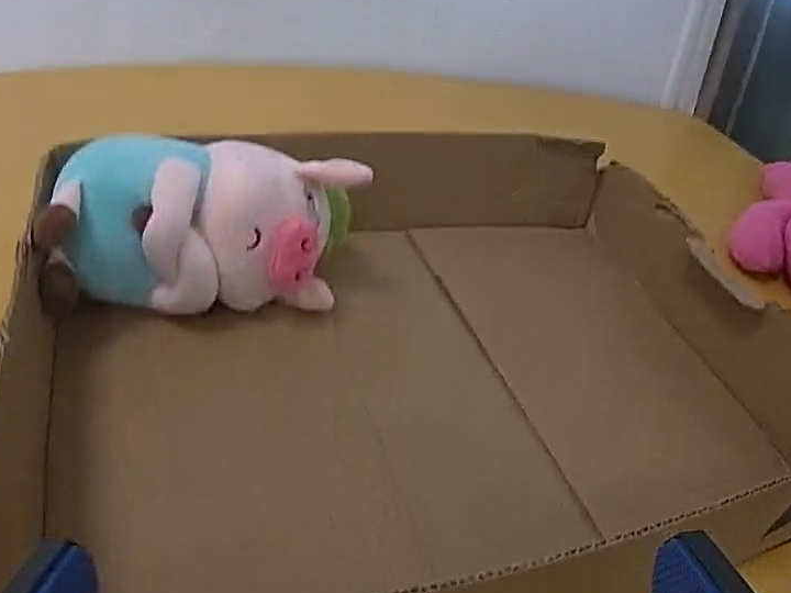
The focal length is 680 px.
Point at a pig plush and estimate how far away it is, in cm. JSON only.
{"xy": [154, 222], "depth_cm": 33.1}
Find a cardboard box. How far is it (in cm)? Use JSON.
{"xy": [447, 470], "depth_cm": 33.1}
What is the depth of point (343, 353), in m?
0.387
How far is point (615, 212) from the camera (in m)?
0.520
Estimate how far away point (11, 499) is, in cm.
22.1
